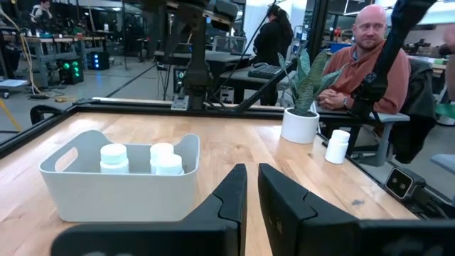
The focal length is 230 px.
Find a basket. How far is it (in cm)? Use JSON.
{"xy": [121, 178], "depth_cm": 27.8}
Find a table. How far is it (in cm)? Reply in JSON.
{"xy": [291, 165], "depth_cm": 50.6}
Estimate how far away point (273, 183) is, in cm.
8.2
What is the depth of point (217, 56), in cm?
138.9
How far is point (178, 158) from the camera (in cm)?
32.5
